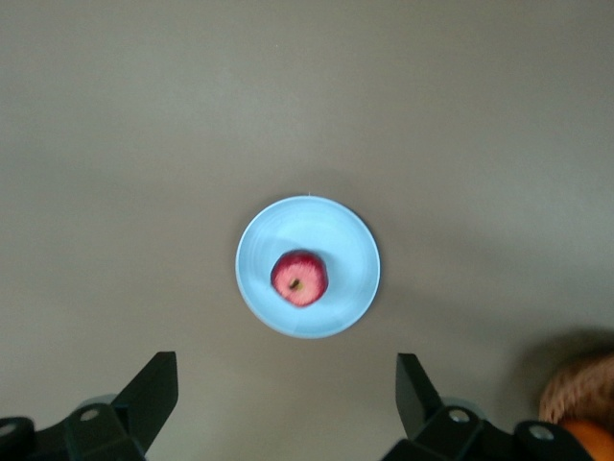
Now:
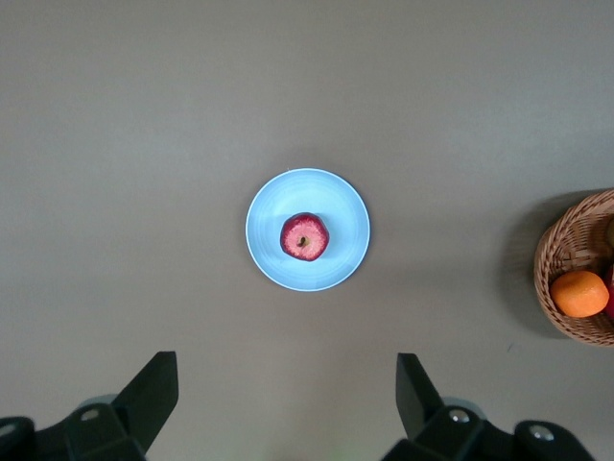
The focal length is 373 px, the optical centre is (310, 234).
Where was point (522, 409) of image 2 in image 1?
out of view
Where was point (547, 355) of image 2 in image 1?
out of view
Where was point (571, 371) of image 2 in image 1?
out of view
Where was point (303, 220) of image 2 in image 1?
[304, 261]
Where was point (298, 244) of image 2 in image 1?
[290, 286]
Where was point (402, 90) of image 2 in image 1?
[467, 145]
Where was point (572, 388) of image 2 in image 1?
out of view
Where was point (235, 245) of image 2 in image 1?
[223, 255]
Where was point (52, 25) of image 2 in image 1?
out of view
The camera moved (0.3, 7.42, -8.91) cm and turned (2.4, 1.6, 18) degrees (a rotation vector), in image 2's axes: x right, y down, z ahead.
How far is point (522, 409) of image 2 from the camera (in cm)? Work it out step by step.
Same point in image 1: out of view, so can't triangulate
Estimated depth ≈ 66.0 cm
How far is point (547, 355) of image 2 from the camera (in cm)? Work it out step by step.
Same point in image 1: out of view, so can't triangulate
Estimated depth ≈ 64.3 cm
